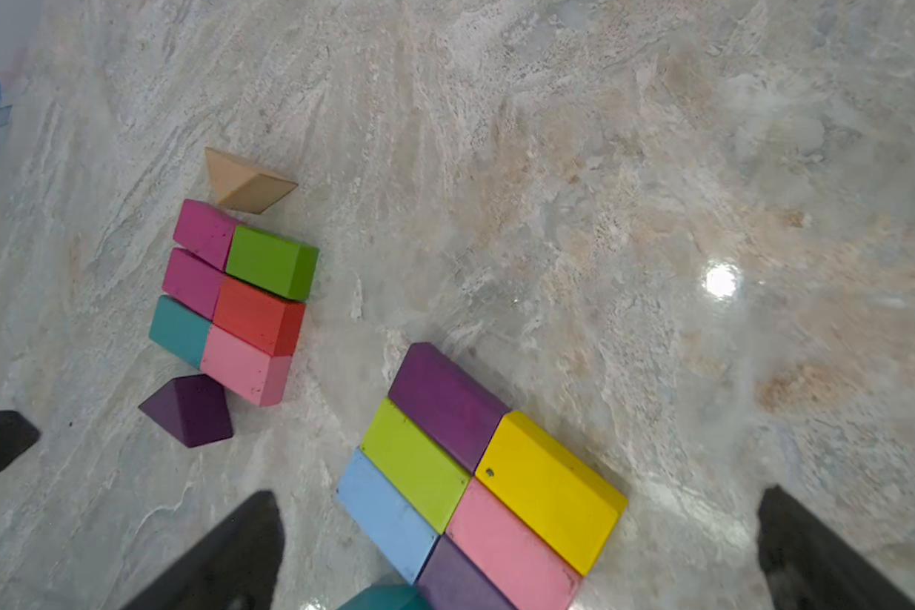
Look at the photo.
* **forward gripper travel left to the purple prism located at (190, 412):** 0.16 m
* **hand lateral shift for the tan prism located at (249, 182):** Left 0.17 m
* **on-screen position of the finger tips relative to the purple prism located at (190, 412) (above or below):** Below
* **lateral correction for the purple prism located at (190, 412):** Left 0.21 m
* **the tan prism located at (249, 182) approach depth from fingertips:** 0.22 m
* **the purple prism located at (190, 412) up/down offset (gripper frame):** Down 0.14 m
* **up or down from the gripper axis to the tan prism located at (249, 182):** Down
